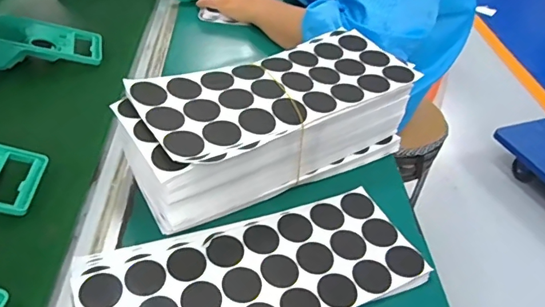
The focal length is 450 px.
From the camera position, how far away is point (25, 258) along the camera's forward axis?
1.286ft

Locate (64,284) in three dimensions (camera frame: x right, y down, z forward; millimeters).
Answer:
(-177, 111, 379)

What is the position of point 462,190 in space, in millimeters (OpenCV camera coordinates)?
(657, 127, 1616)

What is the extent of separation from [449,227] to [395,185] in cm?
103.4

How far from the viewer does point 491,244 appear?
144.0cm

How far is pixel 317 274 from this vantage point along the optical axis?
413mm

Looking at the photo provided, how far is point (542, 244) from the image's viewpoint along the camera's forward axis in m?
1.498

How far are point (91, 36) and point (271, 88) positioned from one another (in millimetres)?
378

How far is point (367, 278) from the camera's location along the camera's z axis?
1.365 ft

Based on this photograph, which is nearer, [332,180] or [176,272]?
[176,272]

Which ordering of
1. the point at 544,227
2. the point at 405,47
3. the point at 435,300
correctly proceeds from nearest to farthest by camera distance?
the point at 435,300 → the point at 405,47 → the point at 544,227

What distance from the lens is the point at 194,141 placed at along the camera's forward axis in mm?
389

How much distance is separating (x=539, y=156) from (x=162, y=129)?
64.36 inches

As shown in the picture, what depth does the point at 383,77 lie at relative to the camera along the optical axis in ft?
1.655

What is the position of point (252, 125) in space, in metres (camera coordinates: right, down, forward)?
(-0.019, -0.026, 0.414)

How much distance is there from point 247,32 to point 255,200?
39.1cm

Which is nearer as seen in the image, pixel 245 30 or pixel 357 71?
pixel 357 71

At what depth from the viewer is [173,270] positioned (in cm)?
40.0

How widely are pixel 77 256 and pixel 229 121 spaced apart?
0.599 ft

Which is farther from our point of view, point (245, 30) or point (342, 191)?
point (245, 30)

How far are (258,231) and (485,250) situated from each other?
1.195m

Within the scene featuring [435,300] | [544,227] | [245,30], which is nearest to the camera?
[435,300]

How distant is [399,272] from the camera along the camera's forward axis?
422mm
